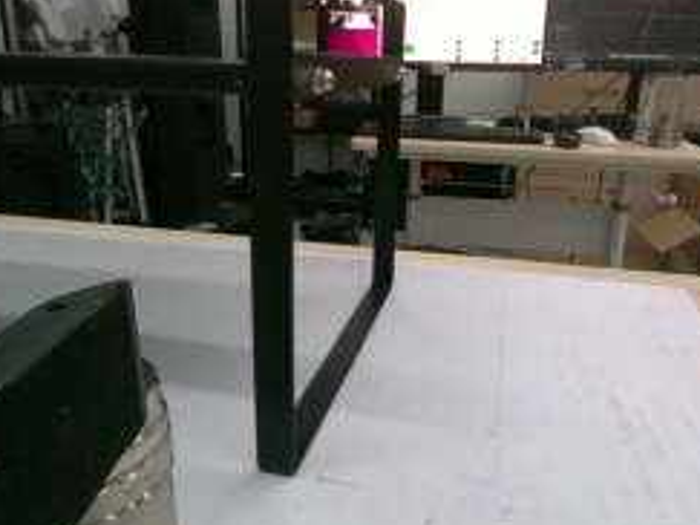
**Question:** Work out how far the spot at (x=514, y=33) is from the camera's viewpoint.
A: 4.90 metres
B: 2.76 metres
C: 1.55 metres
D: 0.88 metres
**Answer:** C: 1.55 metres

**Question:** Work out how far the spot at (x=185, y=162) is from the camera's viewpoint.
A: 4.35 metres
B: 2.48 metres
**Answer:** B: 2.48 metres

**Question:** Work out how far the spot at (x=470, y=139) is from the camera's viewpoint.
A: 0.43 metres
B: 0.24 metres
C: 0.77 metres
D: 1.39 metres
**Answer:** D: 1.39 metres

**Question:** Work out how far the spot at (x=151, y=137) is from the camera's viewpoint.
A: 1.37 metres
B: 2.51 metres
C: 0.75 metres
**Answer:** B: 2.51 metres

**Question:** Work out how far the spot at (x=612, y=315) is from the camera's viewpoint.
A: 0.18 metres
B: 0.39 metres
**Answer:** B: 0.39 metres

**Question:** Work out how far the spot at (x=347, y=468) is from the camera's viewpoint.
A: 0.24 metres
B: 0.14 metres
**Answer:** A: 0.24 metres

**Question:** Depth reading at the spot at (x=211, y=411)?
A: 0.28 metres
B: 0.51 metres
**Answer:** A: 0.28 metres

